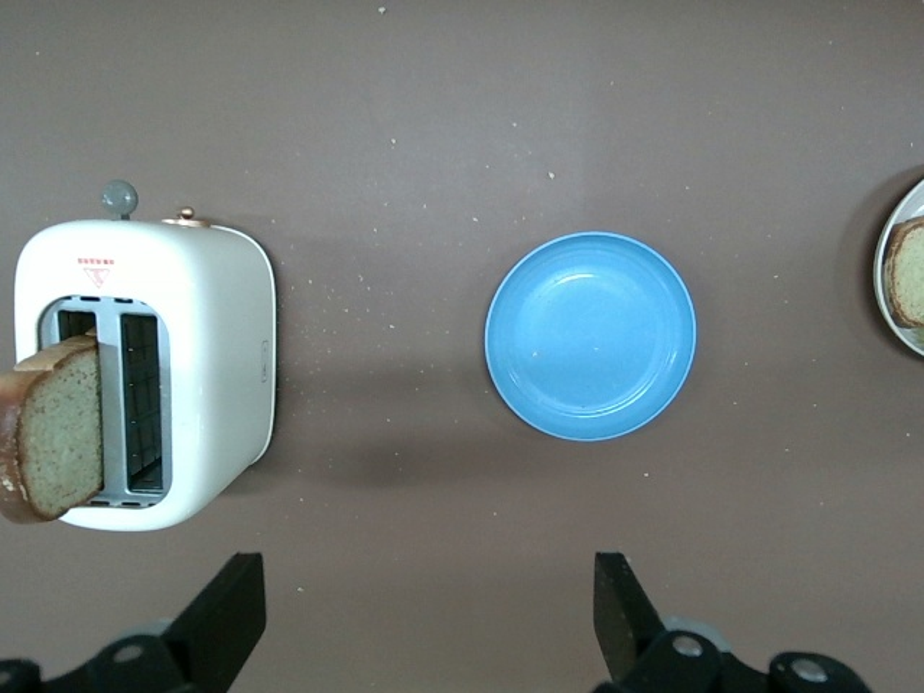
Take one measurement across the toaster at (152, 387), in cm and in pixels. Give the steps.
Physical span ≈ 21.5 cm
Edges: (134, 221), (168, 525)
Apparent span = sqrt((168 - 134)^2 + (525 - 221)^2) = 306 px
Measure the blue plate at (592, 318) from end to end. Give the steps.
Physical span ≈ 19.7 cm
Edges: (485, 335), (695, 335)
Apparent span = 695 - 485 = 210 px
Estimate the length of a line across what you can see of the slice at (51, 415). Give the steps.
Physical span ≈ 10.8 cm
Edges: (51, 347), (51, 519)
Apparent span = 519 - 347 = 172 px
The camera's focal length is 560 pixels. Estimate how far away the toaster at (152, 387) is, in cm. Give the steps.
Distance = focal length * physical span / apparent span = 560 * 21.5 / 306 = 39.3 cm
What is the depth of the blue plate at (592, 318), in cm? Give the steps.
Distance = focal length * physical span / apparent span = 560 * 19.7 / 210 = 52.5 cm
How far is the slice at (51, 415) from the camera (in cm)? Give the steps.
Distance = focal length * physical span / apparent span = 560 * 10.8 / 172 = 35.2 cm
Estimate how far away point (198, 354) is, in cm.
38.4
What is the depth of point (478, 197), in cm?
52.3
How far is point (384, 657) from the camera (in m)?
0.603
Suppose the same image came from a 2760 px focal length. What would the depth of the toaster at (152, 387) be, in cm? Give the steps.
Distance = focal length * physical span / apparent span = 2760 * 21.5 / 306 = 193.9 cm
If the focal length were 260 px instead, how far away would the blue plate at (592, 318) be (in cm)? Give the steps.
Distance = focal length * physical span / apparent span = 260 * 19.7 / 210 = 24.4 cm
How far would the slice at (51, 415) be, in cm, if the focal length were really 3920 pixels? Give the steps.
Distance = focal length * physical span / apparent span = 3920 * 10.8 / 172 = 246.1 cm
